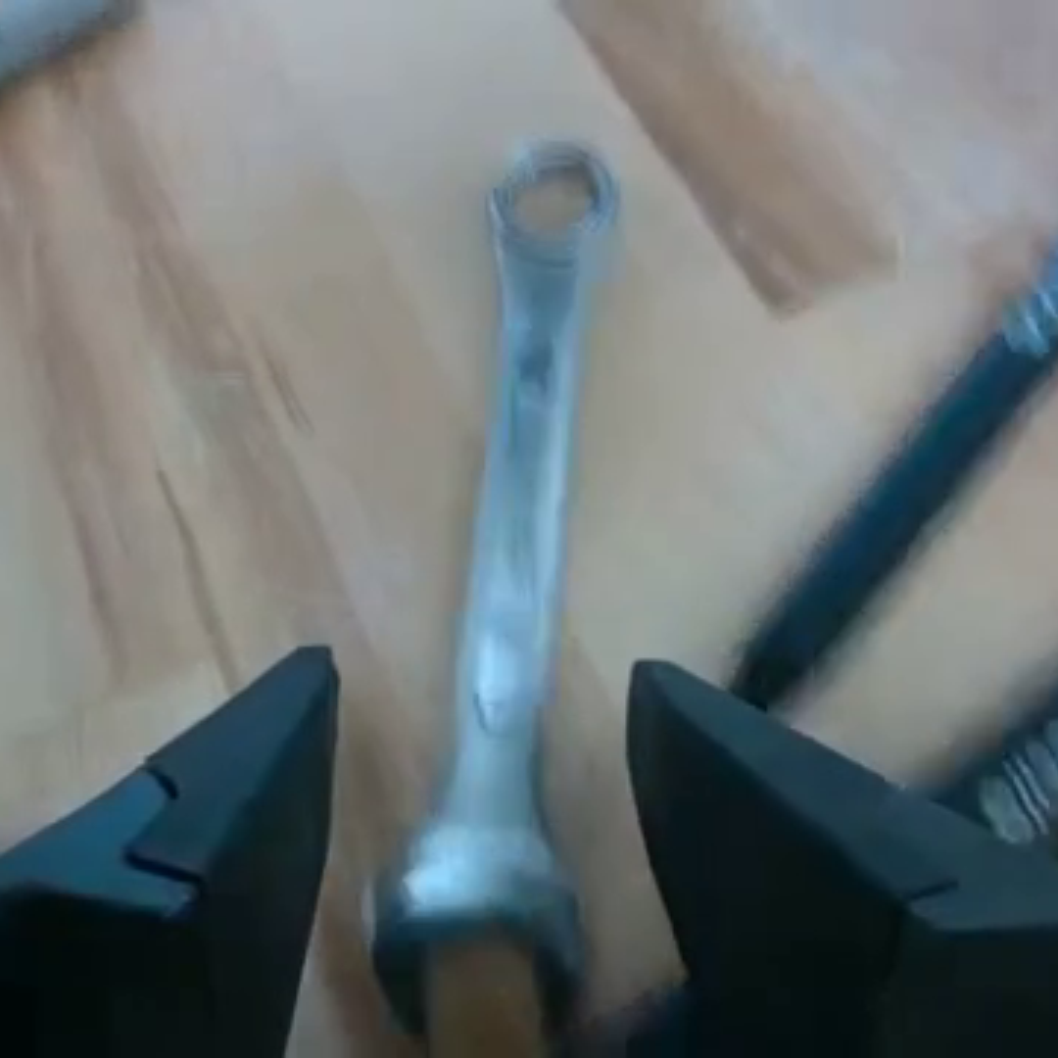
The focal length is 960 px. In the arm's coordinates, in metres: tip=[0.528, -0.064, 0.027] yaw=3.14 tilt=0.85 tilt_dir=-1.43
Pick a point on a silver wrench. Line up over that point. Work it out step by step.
Silver wrench: pixel (509, 530)
Going straight down, the gripper lands at: (493, 724)
Gap right in the picture: about 0.003 m
Gap up in the picture: about 0.026 m
Picture right, in the arm's axes = (cos(yaw), sin(yaw)) = (cos(3.14), sin(3.14)) = (-1.000, 0.002)
Picture up, in the arm's axes = (-sin(yaw), cos(yaw)) = (-0.002, -1.000)
Move = gap right * picture right + gap up * picture up = 0.003 * (-1.000, 0.002) + 0.026 * (-0.002, -1.000) = (-0.003, -0.026) m
Goal = tip + move = (0.528, -0.064) + (-0.003, -0.026) = (0.525, -0.090) m
Distance to move = sqrt((-0.003)^2 + (-0.026)^2) = 0.026 m
Lined up before moving (within 0.02 m)? 0.026 >= 0.02, so no
